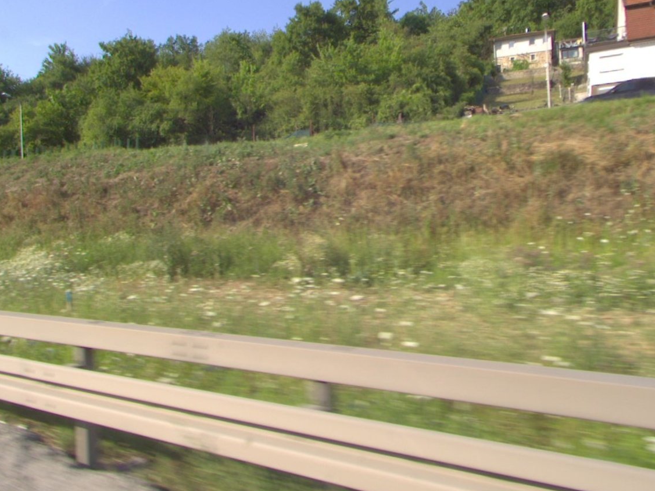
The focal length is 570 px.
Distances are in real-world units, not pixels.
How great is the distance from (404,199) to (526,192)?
3.98 m

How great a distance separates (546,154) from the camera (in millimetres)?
18605

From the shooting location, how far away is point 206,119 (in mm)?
49657

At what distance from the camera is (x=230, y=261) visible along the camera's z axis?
17.4m

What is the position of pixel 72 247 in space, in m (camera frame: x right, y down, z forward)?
(-9.08, 0.06, 20.39)

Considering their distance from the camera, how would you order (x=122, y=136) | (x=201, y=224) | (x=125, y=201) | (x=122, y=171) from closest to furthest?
(x=201, y=224) < (x=125, y=201) < (x=122, y=171) < (x=122, y=136)

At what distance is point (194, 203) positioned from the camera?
2168 cm

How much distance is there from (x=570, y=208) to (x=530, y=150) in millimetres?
3287

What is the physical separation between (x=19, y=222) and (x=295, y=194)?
12584mm

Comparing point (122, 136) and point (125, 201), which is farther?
point (122, 136)

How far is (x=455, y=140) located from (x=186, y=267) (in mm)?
11747

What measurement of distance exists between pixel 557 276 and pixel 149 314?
763 centimetres

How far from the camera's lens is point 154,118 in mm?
46584

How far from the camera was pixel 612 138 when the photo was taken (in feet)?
64.1

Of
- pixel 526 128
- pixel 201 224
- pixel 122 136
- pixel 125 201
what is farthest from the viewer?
pixel 122 136

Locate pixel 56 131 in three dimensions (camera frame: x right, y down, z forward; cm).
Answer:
(-2499, -1017, 5280)

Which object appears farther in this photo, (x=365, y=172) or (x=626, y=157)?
(x=365, y=172)

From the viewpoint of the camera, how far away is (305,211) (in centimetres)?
2041

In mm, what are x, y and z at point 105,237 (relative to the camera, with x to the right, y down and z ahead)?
(-8590, -291, 22171)

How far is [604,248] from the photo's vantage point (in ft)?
45.9

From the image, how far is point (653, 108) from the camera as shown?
22295 millimetres

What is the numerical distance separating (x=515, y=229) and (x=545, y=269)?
4.93 m

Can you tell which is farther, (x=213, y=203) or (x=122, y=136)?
(x=122, y=136)
